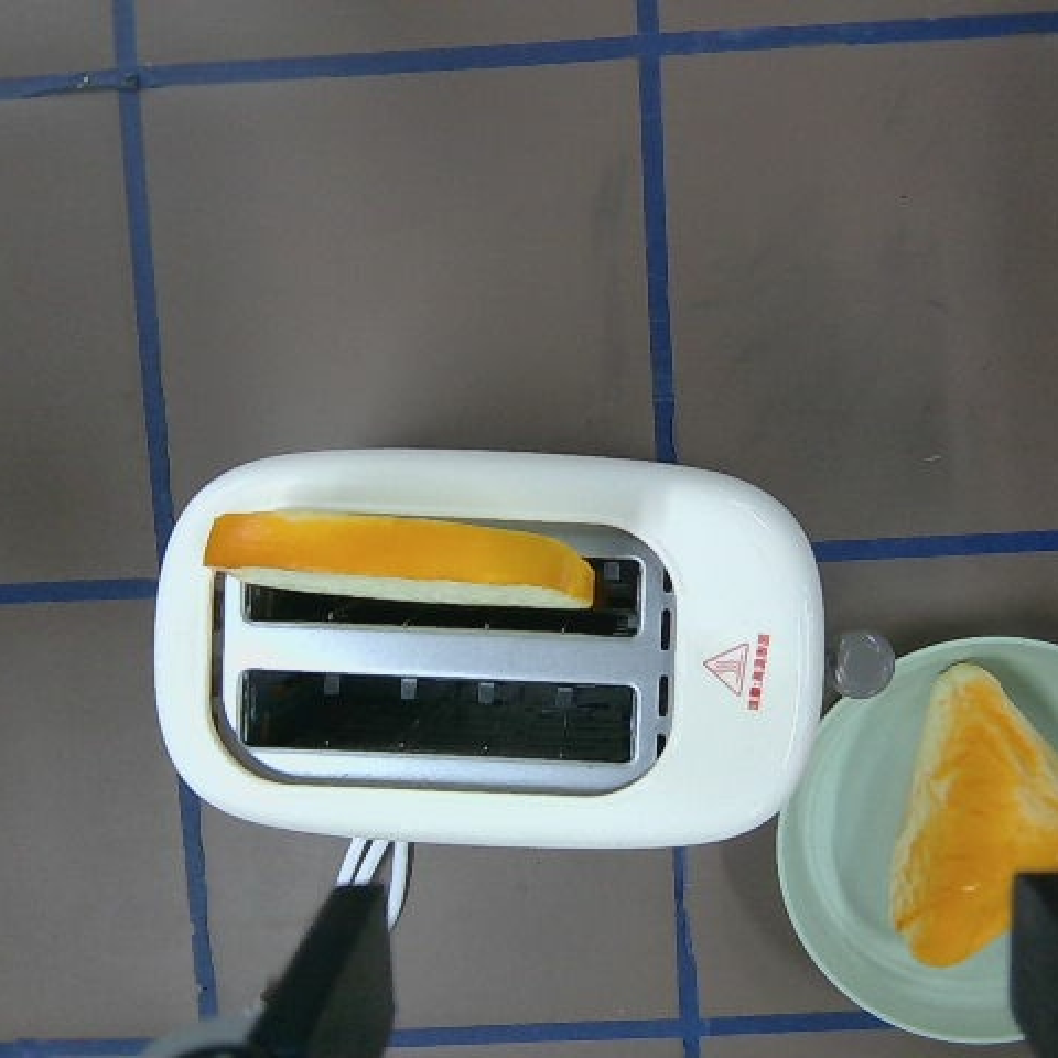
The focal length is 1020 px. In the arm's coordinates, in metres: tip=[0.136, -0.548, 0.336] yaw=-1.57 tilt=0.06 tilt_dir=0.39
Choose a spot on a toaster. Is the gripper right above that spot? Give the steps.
Toaster: at (735, 574)
Where the gripper would land: (668, 687)
Error right in the picture ~ 0.022 m
Error up in the picture ~ 0.037 m
Picture right, in the arm's axes = (cos(yaw), sin(yaw)) = (cos(-1.57), sin(-1.57)) = (0.001, -1.000)
Picture up, in the arm's axes = (-sin(yaw), cos(yaw)) = (1.000, 0.001)
Move = error right * picture right + error up * picture up = 0.022 * (0.001, -1.000) + 0.037 * (1.000, 0.001) = (0.037, -0.022) m
Goal = tip + move = (0.136, -0.548) + (0.037, -0.022) = (0.173, -0.570) m
Length of the move = sqrt(0.037**2 + (-0.022)**2) = 0.043 m
Lined up (within 0.02 m)? 0.043 >= 0.02, so no
